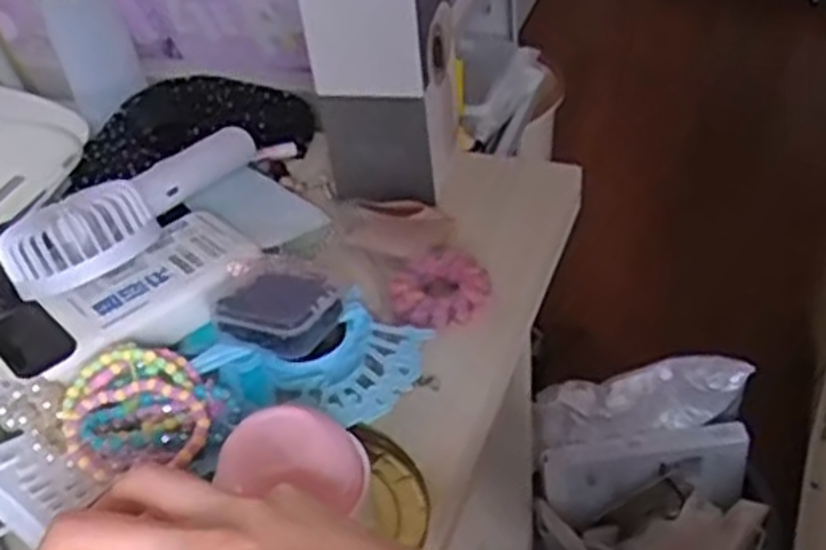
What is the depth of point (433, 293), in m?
0.489
